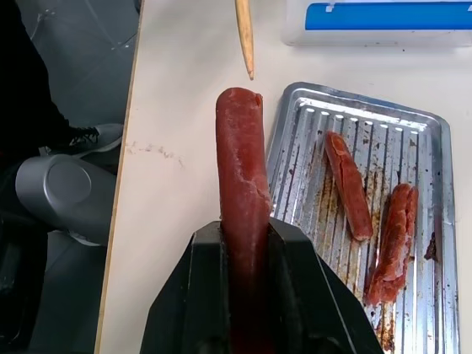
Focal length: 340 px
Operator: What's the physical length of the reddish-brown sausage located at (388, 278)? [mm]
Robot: 83 mm
